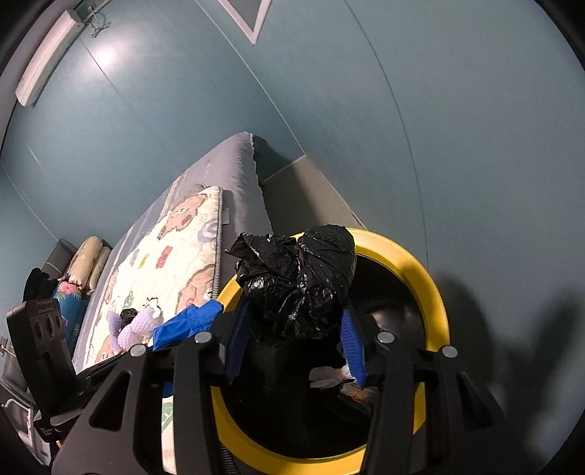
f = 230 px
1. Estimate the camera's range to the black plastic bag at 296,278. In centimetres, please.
10.9 cm
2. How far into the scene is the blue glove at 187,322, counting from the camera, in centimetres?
16.4 cm
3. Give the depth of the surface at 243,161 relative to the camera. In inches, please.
41.1 in
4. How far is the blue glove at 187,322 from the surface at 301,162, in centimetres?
164.0 cm
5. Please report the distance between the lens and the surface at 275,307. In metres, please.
0.105 m
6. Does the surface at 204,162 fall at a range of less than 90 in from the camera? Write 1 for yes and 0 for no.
1
